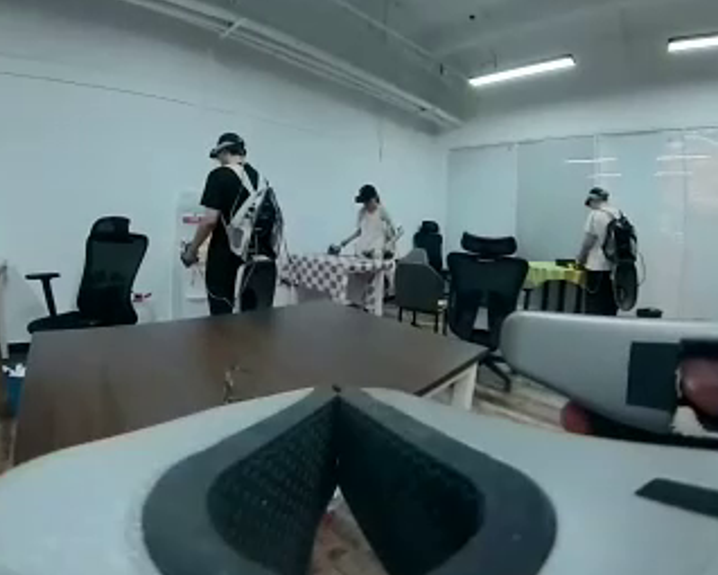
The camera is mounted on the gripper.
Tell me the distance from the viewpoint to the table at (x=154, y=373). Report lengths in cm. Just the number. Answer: 76.2
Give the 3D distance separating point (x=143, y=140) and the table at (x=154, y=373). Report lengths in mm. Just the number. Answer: 2400
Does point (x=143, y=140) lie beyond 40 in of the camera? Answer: yes
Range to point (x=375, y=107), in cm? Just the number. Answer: 411.3
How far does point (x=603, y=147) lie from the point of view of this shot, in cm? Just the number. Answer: 359.0
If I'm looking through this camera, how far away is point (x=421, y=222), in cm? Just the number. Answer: 510.1
